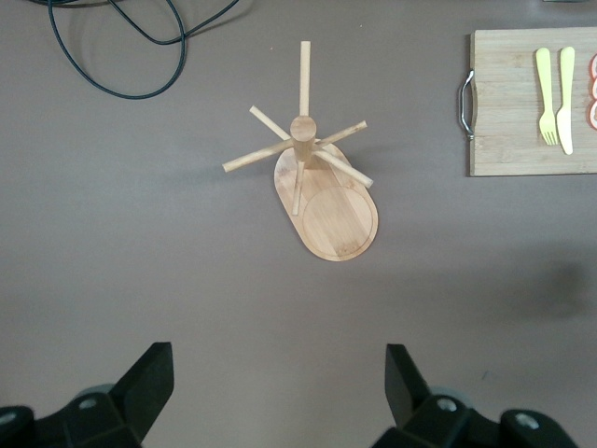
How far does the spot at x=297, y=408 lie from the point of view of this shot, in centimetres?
66
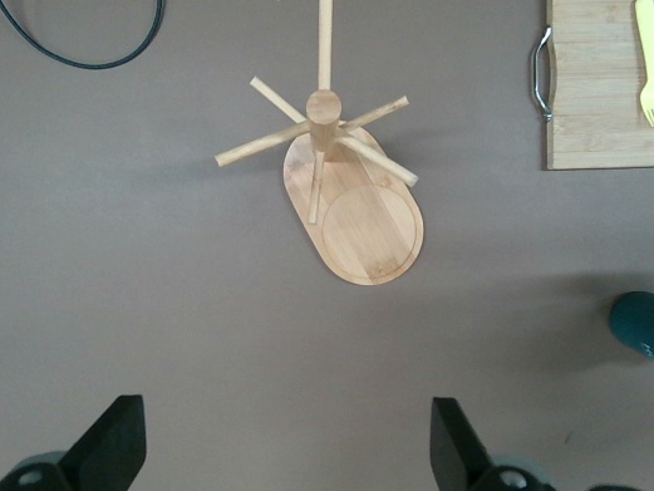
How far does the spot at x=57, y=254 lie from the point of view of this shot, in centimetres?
62
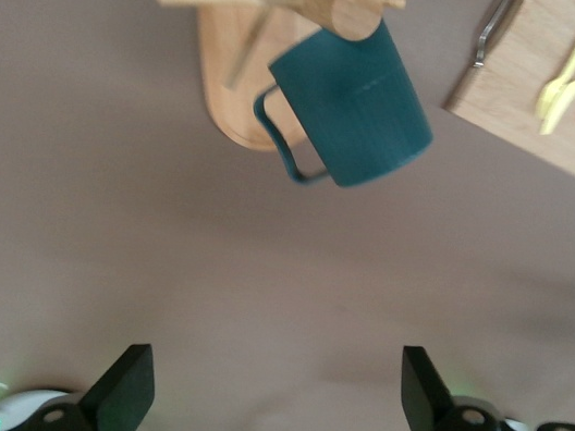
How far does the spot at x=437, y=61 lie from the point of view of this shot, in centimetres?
52
